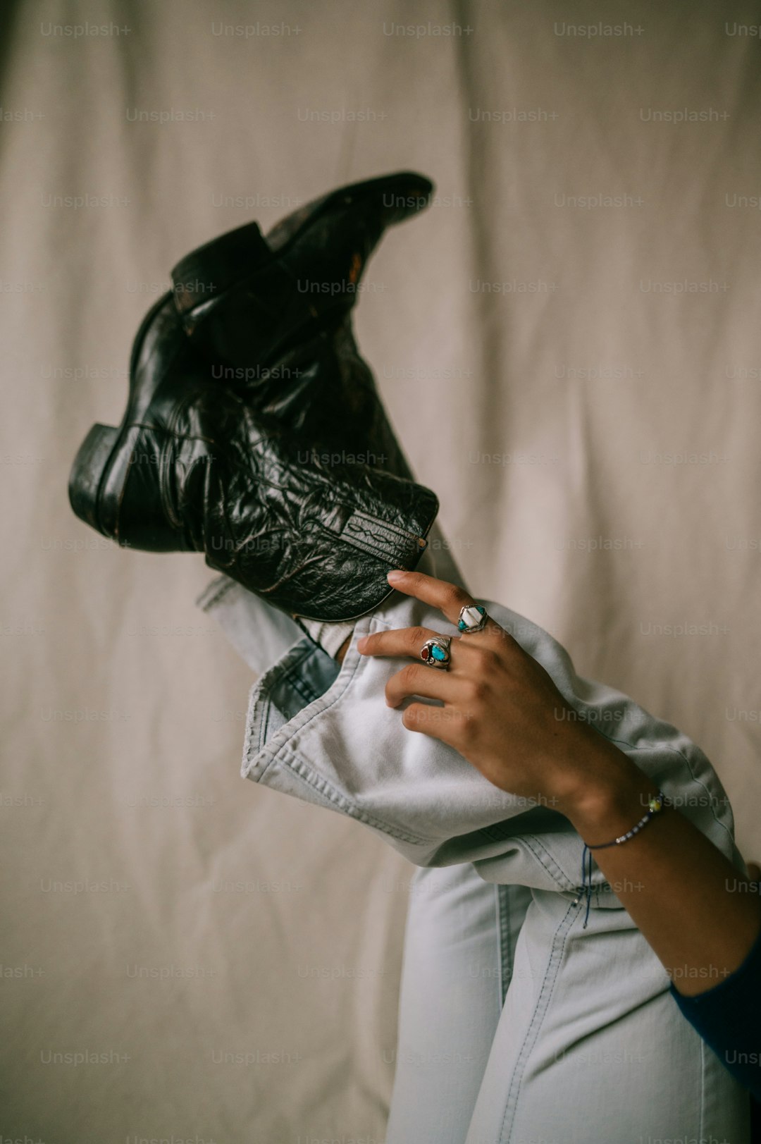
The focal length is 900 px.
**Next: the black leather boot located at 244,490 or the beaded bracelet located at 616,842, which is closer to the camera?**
The beaded bracelet.

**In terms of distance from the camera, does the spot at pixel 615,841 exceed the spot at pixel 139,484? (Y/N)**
N.

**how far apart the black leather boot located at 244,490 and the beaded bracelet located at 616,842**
~11.1 inches.

